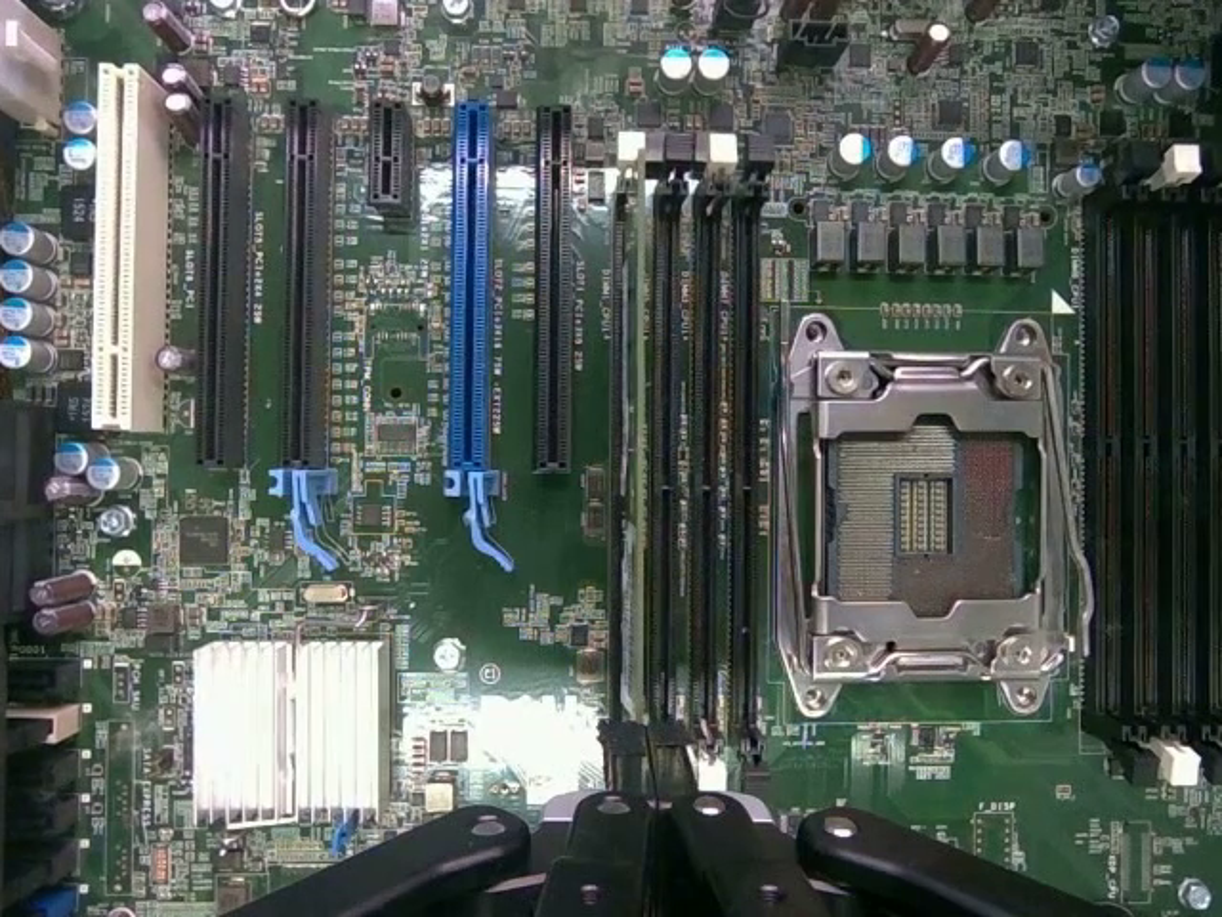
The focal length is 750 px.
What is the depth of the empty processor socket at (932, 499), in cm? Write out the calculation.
Physical size ≈ 8.3 cm
Opposite edges: (930, 680), (935, 354)
Size in the image = sqrt((935 - 930)^2 + (680 - 354)^2) = 326 px
Distance from the camera = focal length * physical size / size in the image = 750 * 8.3 / 326 = 19.1 cm
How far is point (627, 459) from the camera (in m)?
0.191
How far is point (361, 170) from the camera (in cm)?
19.0
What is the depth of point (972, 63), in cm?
19.7
